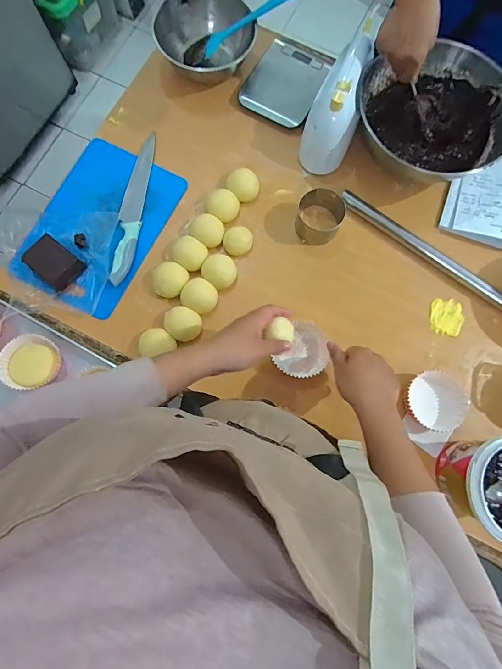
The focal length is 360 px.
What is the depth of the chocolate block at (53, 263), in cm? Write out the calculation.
Edge pixels: (31, 245), (75, 282)
Actual size ≈ 9.5 cm
Apparent size = sqrt((75 - 31)^2 + (282 - 245)^2) = 57 px
Depth = focal length * actual size / apparent size = 360 * 9.5 / 57 = 60.0 cm
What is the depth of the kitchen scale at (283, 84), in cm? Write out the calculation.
Edge pixels: (299, 47), (265, 118)
Actual size ≈ 15.5 cm
Apparent size = sqrt((299 - 265)^2 + (118 - 47)^2) = 79 px
Depth = focal length * actual size / apparent size = 360 * 15.5 / 79 = 70.6 cm
